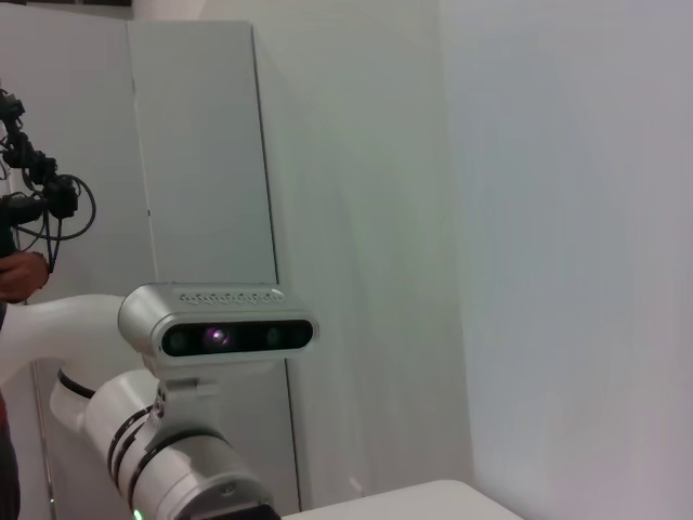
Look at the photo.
The depth of the point at (x=389, y=369) is 1.43 m.
Of the point at (x=587, y=72) and the point at (x=25, y=470), the one sitting further away is the point at (x=25, y=470).
The distance from the point at (x=432, y=191) to the point at (x=216, y=73) is 1.20 m.
The picture puts the point at (x=27, y=72) at a depth of 1.95 m.
The depth of the point at (x=432, y=191) is 1.19 m.
Looking through the camera, the point at (x=216, y=73) is about 2.12 m away.
